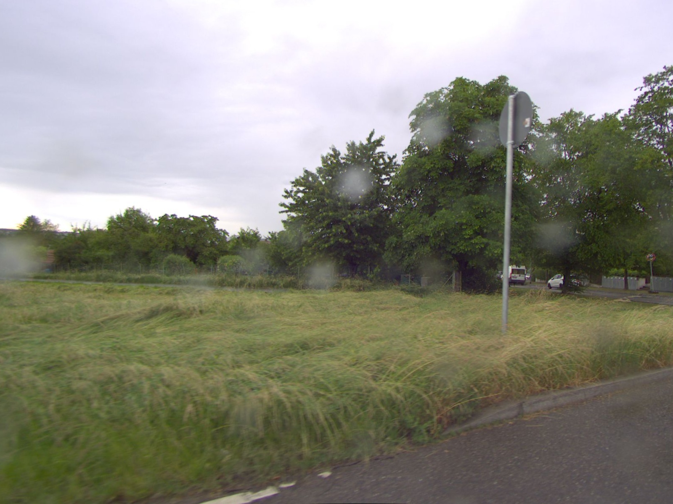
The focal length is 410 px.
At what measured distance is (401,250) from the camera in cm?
2111

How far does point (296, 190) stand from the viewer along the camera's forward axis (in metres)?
25.9

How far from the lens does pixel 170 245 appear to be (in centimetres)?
4488

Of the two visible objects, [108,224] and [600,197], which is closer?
[600,197]

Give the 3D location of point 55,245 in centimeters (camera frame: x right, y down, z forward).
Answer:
(-3503, -73, 5421)

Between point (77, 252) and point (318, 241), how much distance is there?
33324 millimetres

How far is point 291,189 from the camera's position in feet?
83.8

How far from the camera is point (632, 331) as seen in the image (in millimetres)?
5275

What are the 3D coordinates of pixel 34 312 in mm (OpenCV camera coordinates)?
(-6010, 1165, 8674)

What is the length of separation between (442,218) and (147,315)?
1281 centimetres

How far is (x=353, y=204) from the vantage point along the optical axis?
25.0 metres

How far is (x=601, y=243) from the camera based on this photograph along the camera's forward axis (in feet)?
68.1

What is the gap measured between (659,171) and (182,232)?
42.4 m

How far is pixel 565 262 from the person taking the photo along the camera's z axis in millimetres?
24266

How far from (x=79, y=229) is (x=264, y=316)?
56835 millimetres

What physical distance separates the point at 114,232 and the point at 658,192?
150 feet

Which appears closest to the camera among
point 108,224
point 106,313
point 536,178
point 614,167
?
point 106,313

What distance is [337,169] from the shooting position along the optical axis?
957 inches

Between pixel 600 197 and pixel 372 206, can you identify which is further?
pixel 372 206

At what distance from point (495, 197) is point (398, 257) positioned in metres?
5.73

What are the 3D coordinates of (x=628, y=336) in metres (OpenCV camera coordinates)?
(3.96, 1.10, 5.37)

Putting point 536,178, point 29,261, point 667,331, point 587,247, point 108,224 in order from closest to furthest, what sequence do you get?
point 667,331, point 587,247, point 536,178, point 29,261, point 108,224

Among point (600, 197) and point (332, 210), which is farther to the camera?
point (332, 210)
